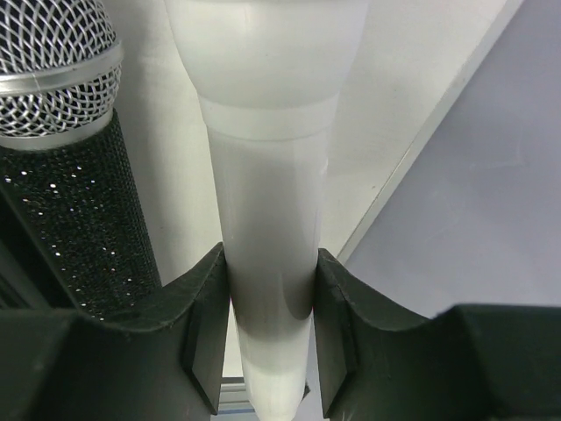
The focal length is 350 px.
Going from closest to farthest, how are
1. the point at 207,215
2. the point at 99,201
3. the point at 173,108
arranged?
the point at 99,201
the point at 173,108
the point at 207,215

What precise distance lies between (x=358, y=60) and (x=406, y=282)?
6.79 inches

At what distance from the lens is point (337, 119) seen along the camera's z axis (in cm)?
16.1

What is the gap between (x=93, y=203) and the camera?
0.12 meters

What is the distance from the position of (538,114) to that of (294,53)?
0.16 m

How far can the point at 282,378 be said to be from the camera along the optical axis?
0.15 metres

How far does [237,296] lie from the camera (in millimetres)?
128

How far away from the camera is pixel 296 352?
0.472 feet

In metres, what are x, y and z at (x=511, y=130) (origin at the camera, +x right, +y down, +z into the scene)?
(0.122, -0.041, 0.179)

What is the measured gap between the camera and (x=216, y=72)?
0.246 ft

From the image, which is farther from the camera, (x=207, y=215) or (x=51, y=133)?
(x=207, y=215)

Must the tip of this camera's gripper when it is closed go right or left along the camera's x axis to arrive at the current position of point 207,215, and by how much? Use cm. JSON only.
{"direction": "left", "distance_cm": 3.5}

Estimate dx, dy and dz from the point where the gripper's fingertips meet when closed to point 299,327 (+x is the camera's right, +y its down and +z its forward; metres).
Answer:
(0.011, 0.027, -0.014)

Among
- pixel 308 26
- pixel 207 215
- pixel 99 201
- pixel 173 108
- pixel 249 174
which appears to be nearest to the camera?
pixel 308 26

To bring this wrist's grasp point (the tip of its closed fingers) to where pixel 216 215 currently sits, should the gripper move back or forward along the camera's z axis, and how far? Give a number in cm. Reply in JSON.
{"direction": "forward", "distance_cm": 3.6}

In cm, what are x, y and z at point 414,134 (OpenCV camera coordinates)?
(7.0, -3.8, 17.7)

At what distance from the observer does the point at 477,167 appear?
0.637 ft

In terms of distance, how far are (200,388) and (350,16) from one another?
3.56 inches

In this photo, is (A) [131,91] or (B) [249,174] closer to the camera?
(B) [249,174]

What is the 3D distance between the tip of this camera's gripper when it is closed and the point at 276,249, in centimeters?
4.2

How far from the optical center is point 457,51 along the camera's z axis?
15.0 centimetres

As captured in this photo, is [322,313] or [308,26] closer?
[308,26]

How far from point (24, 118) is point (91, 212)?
4.0 centimetres

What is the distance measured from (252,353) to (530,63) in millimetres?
183

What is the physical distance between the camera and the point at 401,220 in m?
0.22

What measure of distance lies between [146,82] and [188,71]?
6.1 centimetres

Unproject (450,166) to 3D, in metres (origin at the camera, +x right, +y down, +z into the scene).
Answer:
(0.098, -0.025, 0.195)
